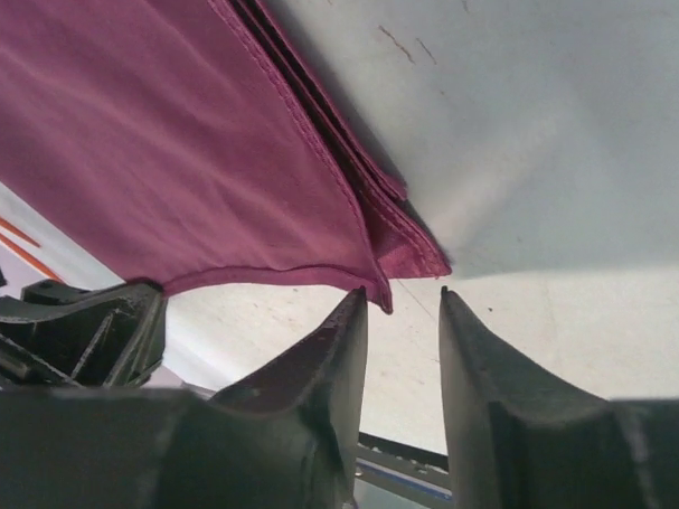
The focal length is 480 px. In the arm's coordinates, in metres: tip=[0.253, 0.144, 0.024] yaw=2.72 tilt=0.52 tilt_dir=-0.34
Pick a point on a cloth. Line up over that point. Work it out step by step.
Cloth: at (129, 93)
Spot straight below the gripper: (420, 271)
Gap right in the picture: about -0.106 m
Gap up in the picture: about 0.034 m
Picture right, in the arm's axes = (cos(yaw), sin(yaw)) = (cos(2.72), sin(2.72)) = (-0.912, 0.409)
Picture up, in the arm's axes = (-sin(yaw), cos(yaw)) = (-0.409, -0.912)
Move = gap right * picture right + gap up * picture up = -0.106 * (-0.912, 0.409) + 0.034 * (-0.409, -0.912) = (0.083, -0.074) m
New position = tip + move = (0.253, 0.144) + (0.083, -0.074) = (0.336, 0.070) m
Length of the move = sqrt(0.083^2 + (-0.074)^2) = 0.111 m
Lined up to begin with (within 0.02 m)? 0.111 >= 0.02, so no
